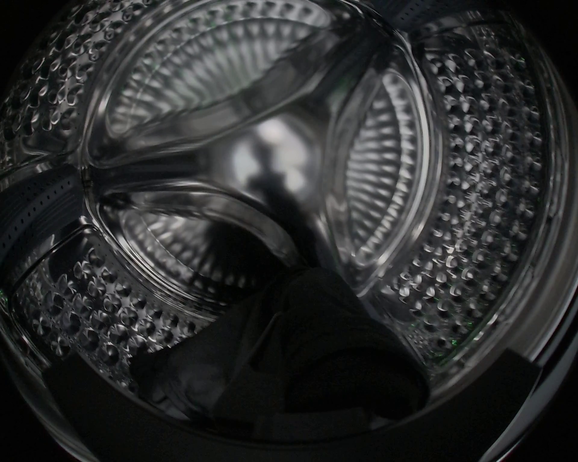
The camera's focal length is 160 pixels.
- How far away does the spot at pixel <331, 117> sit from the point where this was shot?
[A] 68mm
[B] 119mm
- B
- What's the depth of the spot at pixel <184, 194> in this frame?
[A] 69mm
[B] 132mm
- B
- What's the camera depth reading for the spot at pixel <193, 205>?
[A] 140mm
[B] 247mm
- A
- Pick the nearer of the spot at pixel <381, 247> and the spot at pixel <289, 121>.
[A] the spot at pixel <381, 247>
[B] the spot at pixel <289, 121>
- B
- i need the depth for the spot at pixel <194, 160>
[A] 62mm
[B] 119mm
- B
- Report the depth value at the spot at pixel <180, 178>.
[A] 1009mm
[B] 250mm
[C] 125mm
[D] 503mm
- C
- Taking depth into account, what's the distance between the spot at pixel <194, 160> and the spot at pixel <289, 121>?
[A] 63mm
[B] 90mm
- B
